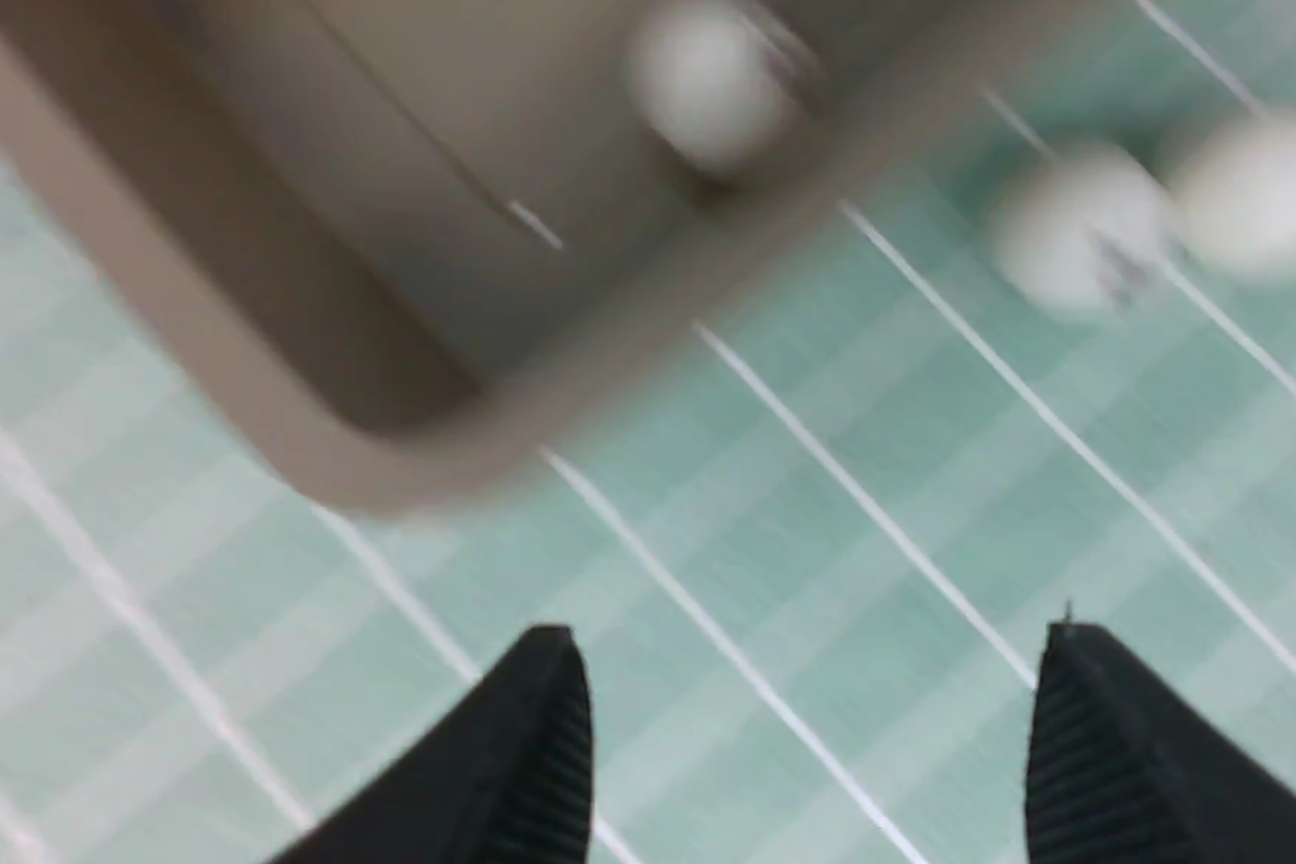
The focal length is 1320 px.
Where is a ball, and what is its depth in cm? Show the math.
Location: (1078, 220)
Opposite edges: (1022, 294), (1145, 170)
Size in pixels = √((1145 − 1022)² + (294 − 170)²) = 175 px
True size ≈ 4.0 cm
Distance = focal length × true size / size in pixels = 1320 × 4.0 / 175 = 30.2 cm
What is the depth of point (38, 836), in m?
0.30
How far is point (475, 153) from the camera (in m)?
0.34
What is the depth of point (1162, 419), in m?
0.33
